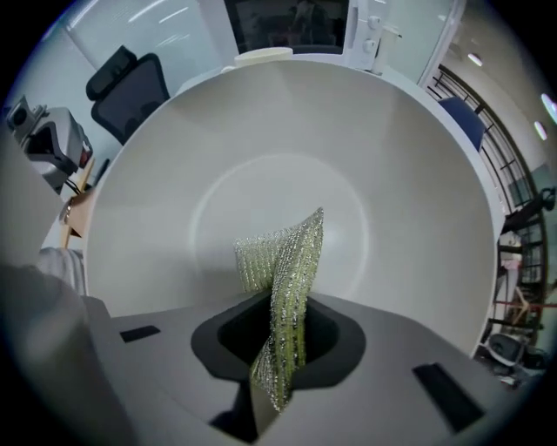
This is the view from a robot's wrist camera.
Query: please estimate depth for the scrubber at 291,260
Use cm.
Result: Its depth is about 9.6cm.
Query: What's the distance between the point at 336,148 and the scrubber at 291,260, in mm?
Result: roughly 125mm
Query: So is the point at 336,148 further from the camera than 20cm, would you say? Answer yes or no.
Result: No.
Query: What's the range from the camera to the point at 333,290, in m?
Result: Estimated at 0.116m.
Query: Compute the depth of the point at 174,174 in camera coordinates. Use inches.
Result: Maybe 4.6in.
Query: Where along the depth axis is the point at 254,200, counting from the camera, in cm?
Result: Somewhere near 13.9cm.
